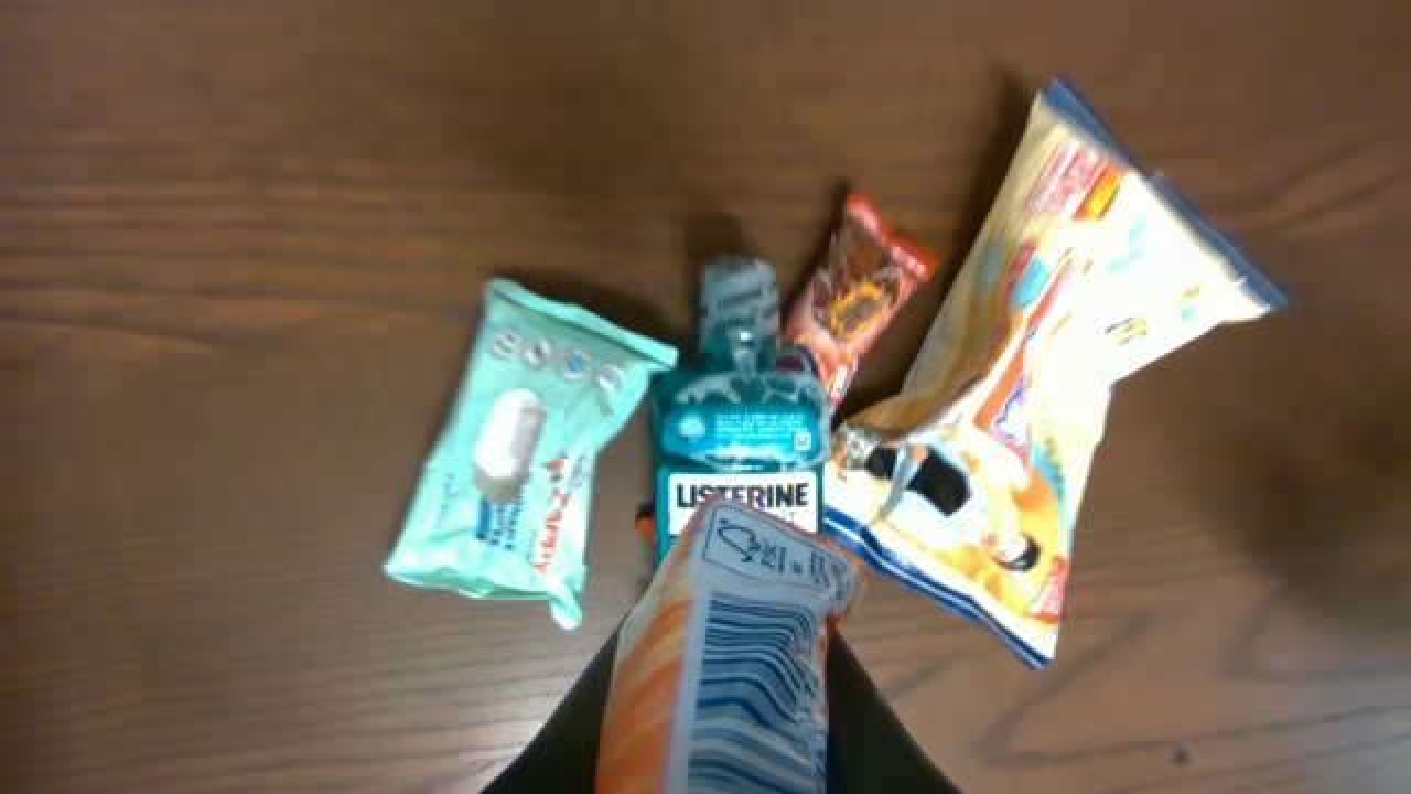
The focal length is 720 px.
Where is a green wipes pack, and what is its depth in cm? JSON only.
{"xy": [561, 367], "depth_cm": 27.2}
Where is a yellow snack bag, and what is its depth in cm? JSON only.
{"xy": [1105, 276], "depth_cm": 29.9}
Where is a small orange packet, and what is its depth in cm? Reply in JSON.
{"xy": [874, 267], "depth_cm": 30.7}
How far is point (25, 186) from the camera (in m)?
0.275
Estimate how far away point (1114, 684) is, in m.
0.345
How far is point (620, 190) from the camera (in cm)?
31.7
